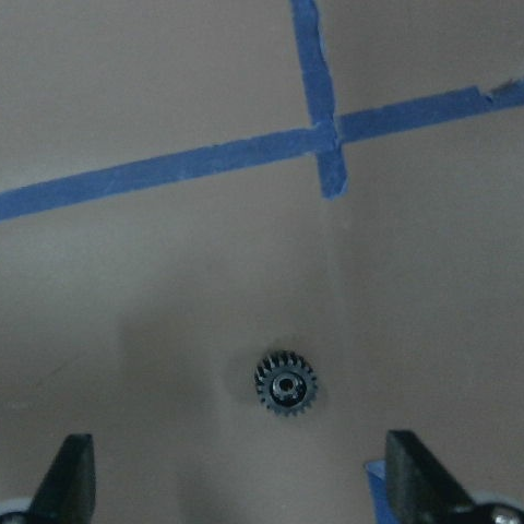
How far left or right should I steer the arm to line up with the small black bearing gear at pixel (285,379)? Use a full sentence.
I need to move sideways to line up with the small black bearing gear at pixel (285,379), and the move is 2.0 centimetres to the right.

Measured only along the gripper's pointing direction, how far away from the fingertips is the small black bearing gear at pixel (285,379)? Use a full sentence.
The gripper's remaining advance to be level with the small black bearing gear at pixel (285,379) is 2.8 centimetres.

